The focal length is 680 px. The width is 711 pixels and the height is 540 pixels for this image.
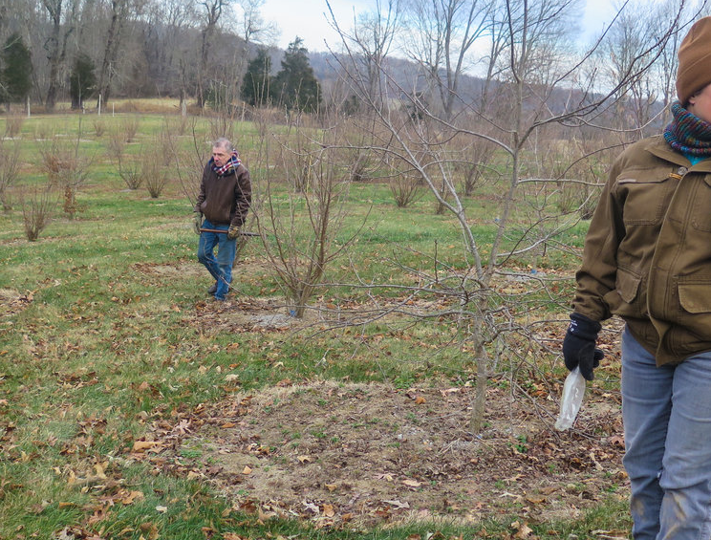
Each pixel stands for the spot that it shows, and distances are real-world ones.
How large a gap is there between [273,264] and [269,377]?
150 cm

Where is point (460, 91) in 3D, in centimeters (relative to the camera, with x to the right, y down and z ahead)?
(65, -110, 424)

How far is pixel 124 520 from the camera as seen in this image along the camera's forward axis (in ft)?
12.4

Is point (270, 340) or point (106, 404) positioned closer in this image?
point (106, 404)

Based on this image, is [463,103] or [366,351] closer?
[463,103]

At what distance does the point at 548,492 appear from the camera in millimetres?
3744

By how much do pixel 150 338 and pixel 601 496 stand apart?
5166 millimetres

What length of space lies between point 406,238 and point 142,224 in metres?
6.94

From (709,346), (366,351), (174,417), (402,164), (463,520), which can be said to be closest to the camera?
(709,346)

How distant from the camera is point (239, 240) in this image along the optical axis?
10622 mm

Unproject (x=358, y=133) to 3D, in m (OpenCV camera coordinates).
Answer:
(0.05, -1.75, 8.90)

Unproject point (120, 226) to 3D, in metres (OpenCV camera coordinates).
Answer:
(-5.46, -0.99, 16.43)

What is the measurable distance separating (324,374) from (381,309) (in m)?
2.03

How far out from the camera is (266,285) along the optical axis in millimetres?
9800

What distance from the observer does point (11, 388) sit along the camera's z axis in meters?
6.04

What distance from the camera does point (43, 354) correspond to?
22.8 feet

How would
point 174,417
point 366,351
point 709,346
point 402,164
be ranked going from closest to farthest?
point 709,346
point 174,417
point 366,351
point 402,164

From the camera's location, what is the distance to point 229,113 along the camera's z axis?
10230 millimetres

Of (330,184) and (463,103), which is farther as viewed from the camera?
(330,184)

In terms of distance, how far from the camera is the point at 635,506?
101 inches

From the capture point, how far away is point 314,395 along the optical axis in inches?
218

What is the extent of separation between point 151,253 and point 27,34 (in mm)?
54001

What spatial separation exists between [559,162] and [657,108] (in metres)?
2.92
